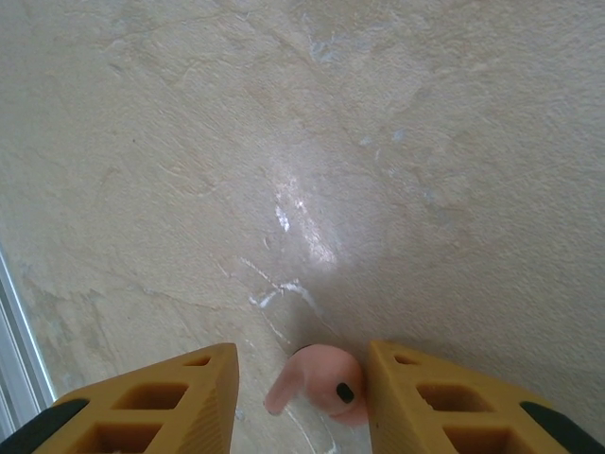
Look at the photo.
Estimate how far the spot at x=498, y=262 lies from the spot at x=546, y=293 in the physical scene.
About 0.011 metres, straight-line.

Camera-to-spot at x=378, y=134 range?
The spot at x=378, y=134 sits about 0.090 metres away.

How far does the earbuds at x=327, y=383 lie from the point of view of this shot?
I'd estimate 0.089 metres.

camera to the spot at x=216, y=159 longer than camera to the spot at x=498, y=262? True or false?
true

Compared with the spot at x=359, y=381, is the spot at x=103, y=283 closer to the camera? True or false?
false

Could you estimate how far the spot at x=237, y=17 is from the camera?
Roughly 0.105 metres from the viewpoint.

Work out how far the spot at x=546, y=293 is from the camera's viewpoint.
About 0.076 metres.

